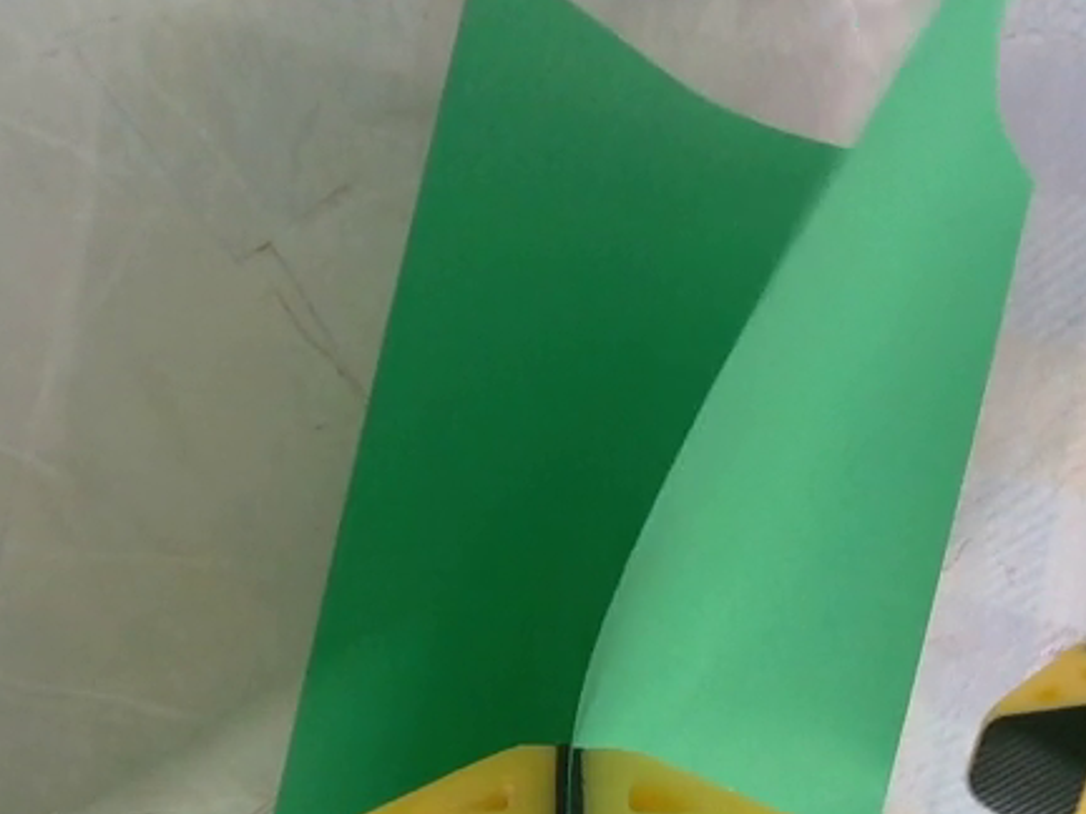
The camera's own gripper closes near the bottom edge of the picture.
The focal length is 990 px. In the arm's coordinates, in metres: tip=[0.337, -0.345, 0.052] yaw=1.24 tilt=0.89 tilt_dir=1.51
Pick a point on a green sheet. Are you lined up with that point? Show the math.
Green sheet: at (604, 227)
Going straight down, the gripper lands at: (361, 701)
Offset right in the image ≈ 0.040 m
Offset up in the image ≈ 0.051 m
Image right, in the arm's axes = (cos(yaw), sin(yaw)) = (cos(1.24), sin(1.24)) = (0.325, 0.946)
Image up, in the arm's axes = (-sin(yaw), cos(yaw)) = (-0.946, 0.325)
Move = offset right × image right + offset up × image up = 0.040 × (0.325, 0.946) + 0.051 × (-0.946, 0.325) = (-0.035, 0.054) m
Target = tip + move = (0.337, -0.345) + (-0.035, 0.054) = (0.302, -0.291) m
Length of the move = √((-0.035)² + 0.054²) = 0.064 m
Lined up (within 0.02 m)? 0.064 ≥ 0.02, so no
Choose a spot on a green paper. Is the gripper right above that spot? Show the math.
Green paper: at (760, 644)
Going straight down, the gripper lands at: (361, 701)
Offset right in the image ≈ 0.087 m
Offset up in the image ≈ -0.026 m, after correcting for the viewing angle (in raw pixels, the point is above the landing spot)
Image right, in the arm's axes = (cos(yaw), sin(yaw)) = (cos(1.24), sin(1.24)) = (0.325, 0.946)
Image up, in the arm's axes = (-sin(yaw), cos(yaw)) = (-0.946, 0.325)
Move = offset right × image right + offset up × image up = 0.087 × (0.325, 0.946) + (-0.026) × (-0.946, 0.325) = (0.053, 0.074) m
Target = tip + move = (0.337, -0.345) + (0.053, 0.074) = (0.390, -0.271) m
Length of the move = √(0.053² + 0.074²) = 0.091 m
Lined up (within 0.02 m)? 0.091 ≥ 0.02, so no
